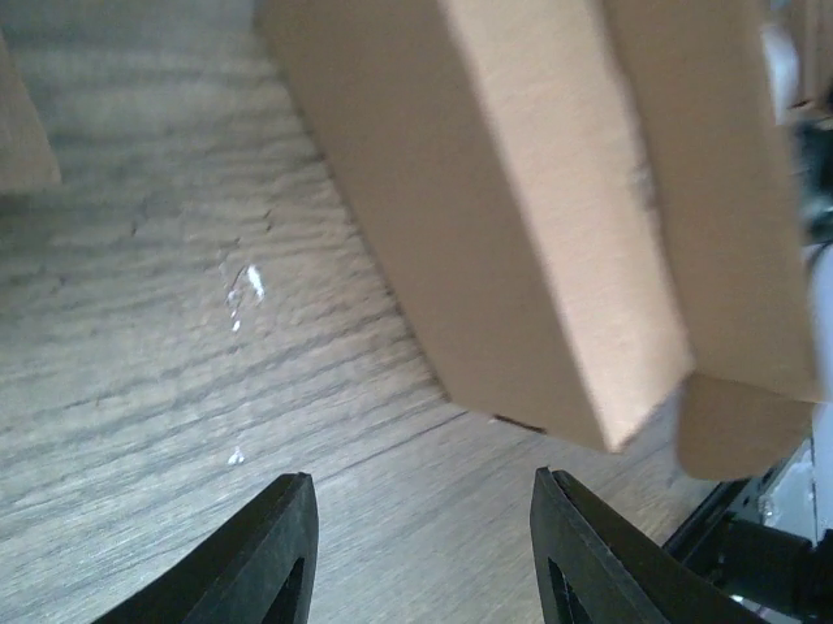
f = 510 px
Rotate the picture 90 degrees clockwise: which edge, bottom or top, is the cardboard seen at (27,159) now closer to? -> Top.
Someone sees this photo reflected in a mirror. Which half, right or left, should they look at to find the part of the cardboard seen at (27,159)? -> Right.
